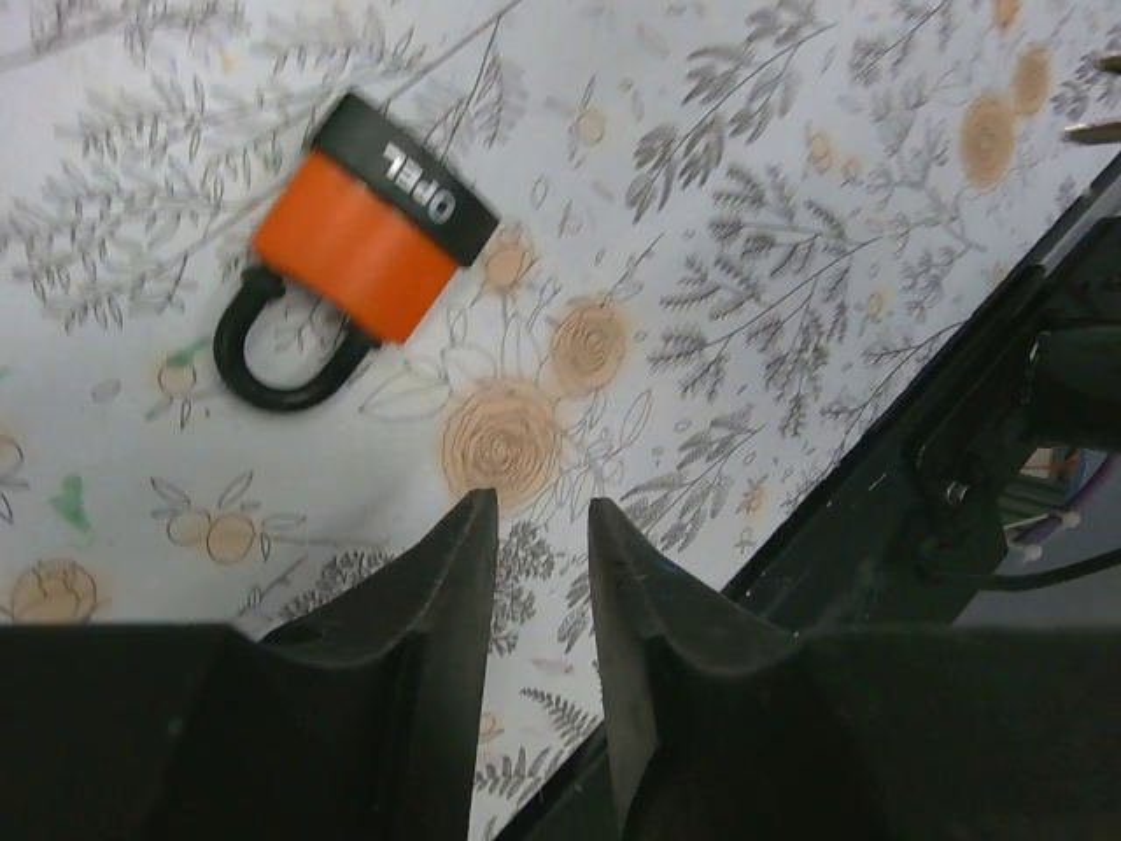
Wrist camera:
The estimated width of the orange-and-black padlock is 40 mm.
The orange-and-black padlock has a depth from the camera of 153 mm.
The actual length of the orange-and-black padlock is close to 71 mm.
